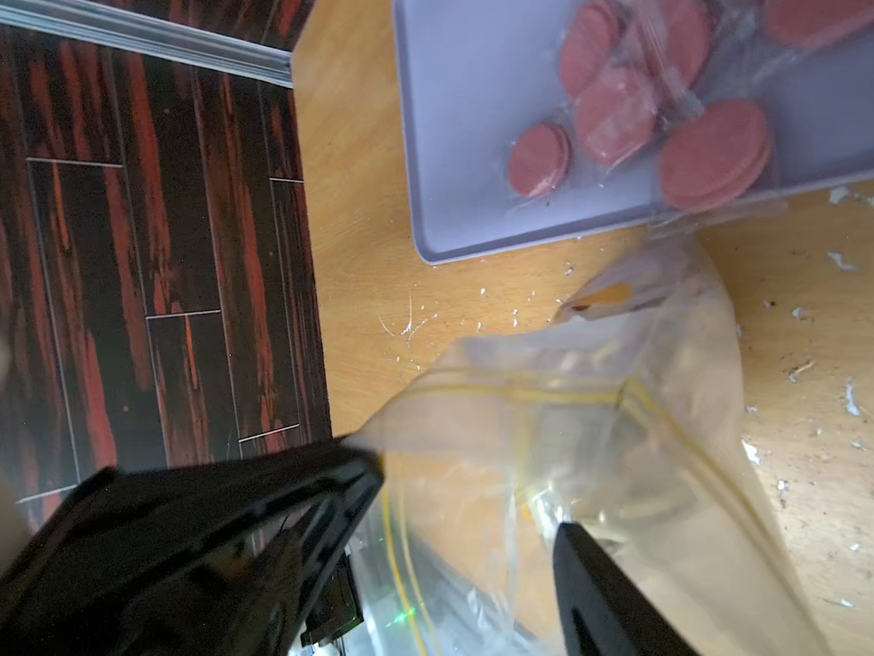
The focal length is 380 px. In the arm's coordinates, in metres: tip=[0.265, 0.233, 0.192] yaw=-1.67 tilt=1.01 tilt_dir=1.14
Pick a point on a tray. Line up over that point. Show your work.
Tray: pixel (865, 111)
Spot straight below the gripper: (719, 403)
Offset right in the image ≈ 0.031 m
Offset up in the image ≈ 0.118 m
Image right, in the arm's axes = (cos(yaw), sin(yaw)) = (cos(-1.67), sin(-1.67)) = (-0.099, -0.995)
Image up, in the arm's axes = (-sin(yaw), cos(yaw)) = (0.995, -0.099)
Move = offset right × image right + offset up × image up = 0.031 × (-0.099, -0.995) + 0.118 × (0.995, -0.099) = (0.114, -0.043) m
New position = tip + move = (0.265, 0.233) + (0.114, -0.043) = (0.379, 0.190) m
Length of the move = √(0.114² + (-0.043)²) = 0.122 m
Lined up before the move (within 0.02 m)? 0.122 ≥ 0.02, so no
